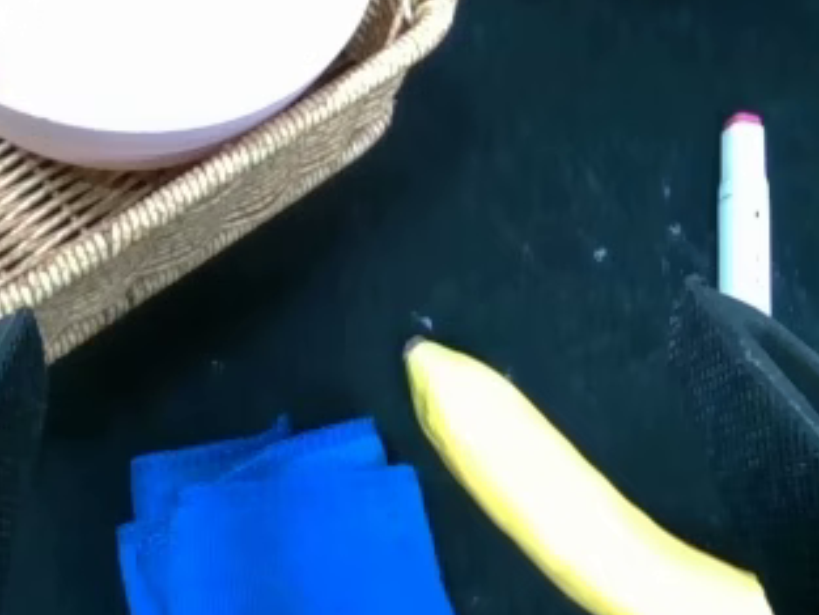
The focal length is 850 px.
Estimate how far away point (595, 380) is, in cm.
30.7
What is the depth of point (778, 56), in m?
0.363
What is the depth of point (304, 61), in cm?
24.0
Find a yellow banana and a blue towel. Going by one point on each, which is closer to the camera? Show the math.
Yellow banana: pixel (660, 590), depth: about 26.3 cm
Blue towel: pixel (289, 605), depth: about 23.2 cm
Comparison: 23.2 < 26.3
Closer: blue towel
